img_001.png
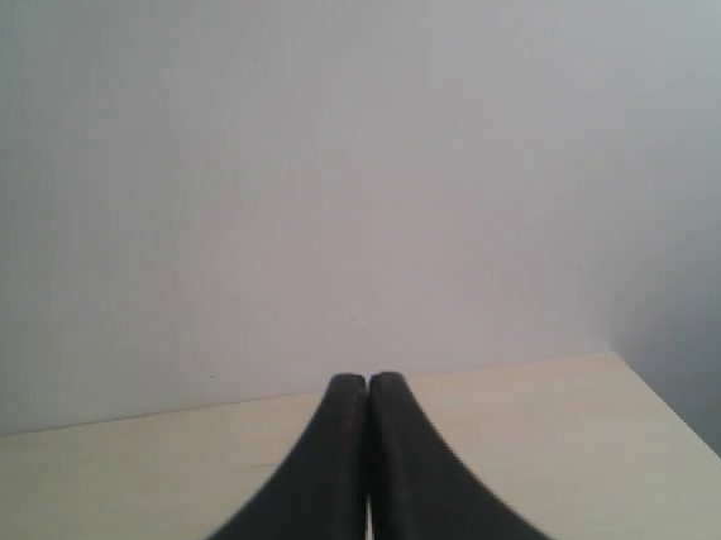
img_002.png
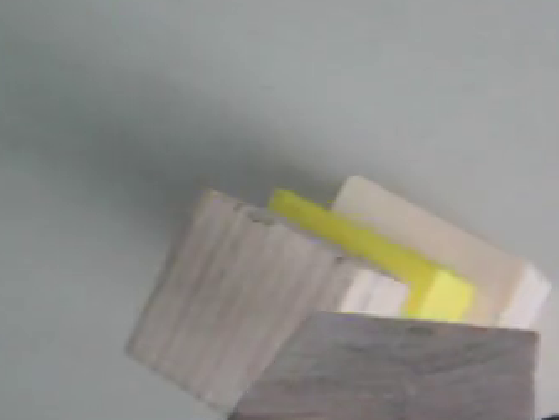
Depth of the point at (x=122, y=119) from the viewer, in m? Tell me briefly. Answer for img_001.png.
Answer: The point at (x=122, y=119) appears at a camera distance of 0.695 m.
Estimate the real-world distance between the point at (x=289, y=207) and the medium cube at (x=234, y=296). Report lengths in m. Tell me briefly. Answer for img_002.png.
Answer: The distance separating the point at (x=289, y=207) and the medium cube at (x=234, y=296) is roughly 0.058 m.
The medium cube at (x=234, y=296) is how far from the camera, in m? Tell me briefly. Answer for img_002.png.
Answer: Relative to the camera, the medium cube at (x=234, y=296) sits at a depth of 0.205 m.
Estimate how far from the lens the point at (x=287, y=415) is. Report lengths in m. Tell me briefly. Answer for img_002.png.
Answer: The z-distance from the camera to the point at (x=287, y=415) is 0.101 m.
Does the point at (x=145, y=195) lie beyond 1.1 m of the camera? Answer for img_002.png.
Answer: No.
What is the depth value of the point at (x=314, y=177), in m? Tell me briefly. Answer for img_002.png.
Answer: From where the picture was taken, the point at (x=314, y=177) is about 0.416 m away.
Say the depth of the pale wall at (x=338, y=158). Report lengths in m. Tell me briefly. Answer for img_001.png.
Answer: The pale wall at (x=338, y=158) sits 0.732 m from the camera.
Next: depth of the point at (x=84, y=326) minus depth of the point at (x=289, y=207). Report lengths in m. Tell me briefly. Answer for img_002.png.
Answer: The front-to-back separation from the point at (x=289, y=207) back to the point at (x=84, y=326) is 0.201 m.
